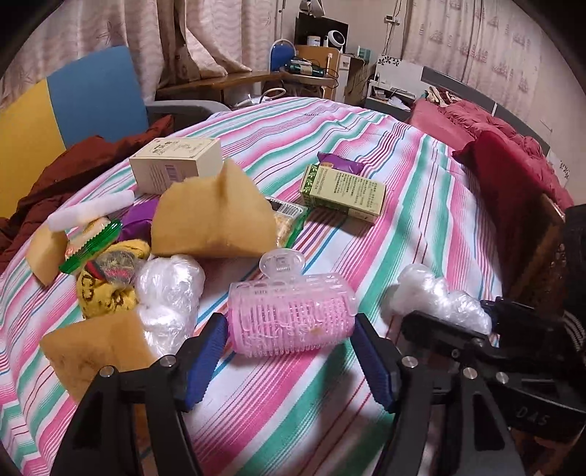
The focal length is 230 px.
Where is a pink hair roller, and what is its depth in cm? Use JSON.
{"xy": [293, 317], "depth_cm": 10.4}
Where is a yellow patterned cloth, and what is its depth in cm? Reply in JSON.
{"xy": [106, 286], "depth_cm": 9.6}
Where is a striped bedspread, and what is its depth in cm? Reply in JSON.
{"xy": [421, 220], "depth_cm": 20.6}
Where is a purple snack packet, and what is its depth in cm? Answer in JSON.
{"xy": [339, 163], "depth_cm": 21.8}
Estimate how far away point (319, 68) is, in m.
1.267
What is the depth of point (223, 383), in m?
0.109
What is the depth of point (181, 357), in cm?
7.6
